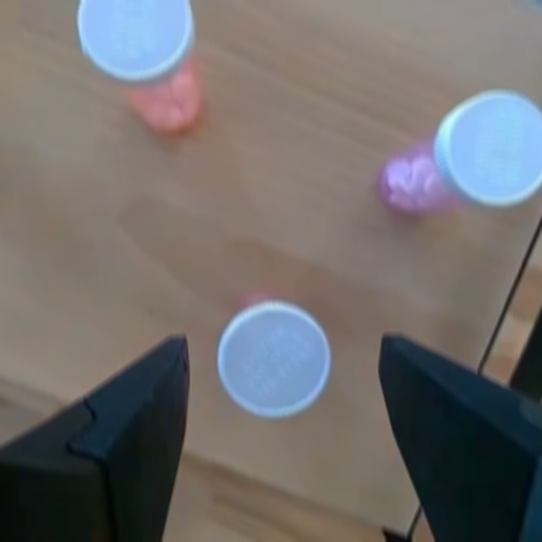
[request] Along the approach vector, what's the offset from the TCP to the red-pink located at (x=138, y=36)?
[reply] I'd say 27 mm.
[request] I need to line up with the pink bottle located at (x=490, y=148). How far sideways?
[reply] 46 mm to the right or so.
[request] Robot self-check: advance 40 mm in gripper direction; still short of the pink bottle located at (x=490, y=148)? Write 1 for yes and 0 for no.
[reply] 0
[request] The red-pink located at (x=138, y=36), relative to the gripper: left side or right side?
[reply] Left.
